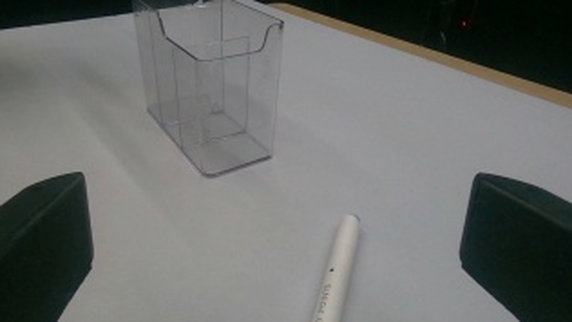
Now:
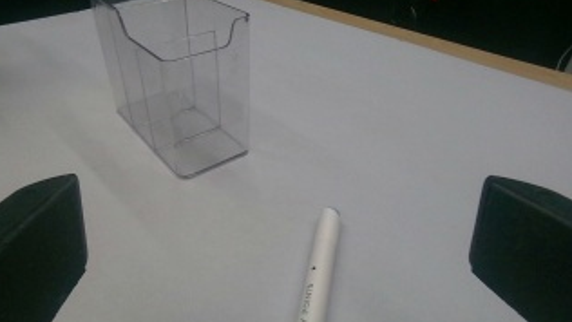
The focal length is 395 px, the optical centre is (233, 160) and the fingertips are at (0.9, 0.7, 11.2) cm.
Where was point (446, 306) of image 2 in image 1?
[460, 315]
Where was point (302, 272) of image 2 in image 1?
[320, 274]
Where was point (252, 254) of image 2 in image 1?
[271, 253]
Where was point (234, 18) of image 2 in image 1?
[268, 25]
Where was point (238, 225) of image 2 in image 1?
[258, 225]
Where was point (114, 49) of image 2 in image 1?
[151, 50]
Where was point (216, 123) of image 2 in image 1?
[242, 128]
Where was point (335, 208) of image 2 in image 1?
[356, 215]
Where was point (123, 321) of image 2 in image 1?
[143, 313]
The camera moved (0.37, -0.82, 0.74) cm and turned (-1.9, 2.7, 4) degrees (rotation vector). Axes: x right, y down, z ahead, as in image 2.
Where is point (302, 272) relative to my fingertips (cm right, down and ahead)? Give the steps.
In image 1: (320, 274)
Lens distortion: small
Corrected for the turn = (320, 274) rotated by (1.9, -2.7, -4) degrees = (307, 253)
Parallax in y = 253 − 272 = -19 px
Pixels from centre = 253 − 160 = 93 px
Depth = (focal length × move down − pixels from centre × move ahead) ÷ parallax = (395 × (-0.82) − 93 × 0.74) ÷ (-19) = (-323.9 − 68.82) ÷ (-19) = -392.72 ÷ (-19) = 20.7 cm
Right of the camera = (x − centre x) × depth ÷ focal length = (302 − 233) × 20.7 ÷ 395 = 3.6 cm
Down from the camera = (y − centre y) × depth ÷ focal length = (272 − 160) × 20.7 ÷ 395 = 5.9 cm
From the fingertips = (right, down, depth) − fingertips = (3.6, 5.9, 20.7) − (0.9, 0.7, 11.2) = (2.7, 5.2, 9.5) cm
If I closed now, would that point be between the fingertips? no
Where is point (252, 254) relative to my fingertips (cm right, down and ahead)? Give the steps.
In image 1: (271, 253)
Lens distortion: small
Corrected for the turn = (271, 253) rotated by (1.9, -2.7, -4) degrees = (258, 237)
Parallax in y = 237 − 254 = -17 px
Pixels from centre = 237 − 160 = 77 px
Depth = (focal length × move down − pixels from centre × move ahead) ÷ parallax = (395 × (-0.82) − 77 × 0.74) ÷ (-17) = (-323.9 − 56.98) ÷ (-17) = -380.88 ÷ (-17) = 22.4 cm
Right of the camera = (x − centre x) × depth ÷ focal length = (252 − 233) × 22.4 ÷ 395 = 1.1 cm
Down from the camera = (y − centre y) × depth ÷ focal length = (254 − 160) × 22.4 ÷ 395 = 5.3 cm
From the fingertips = (right, down, depth) − fingertips = (1.1, 5.3, 22.4) − (0.9, 0.7, 11.2) = (0.2, 4.6, 11.2) cm
If I closed now, would that point be between the fingertips? no
